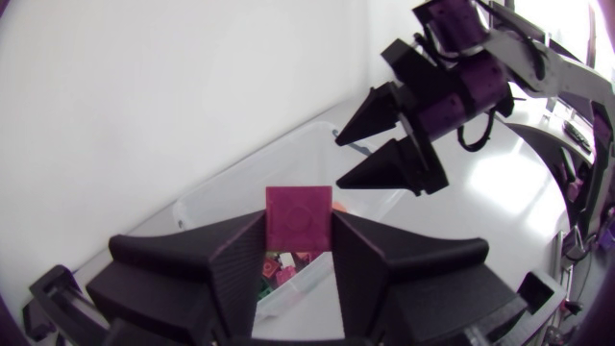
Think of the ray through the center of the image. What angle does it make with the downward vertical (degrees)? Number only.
47
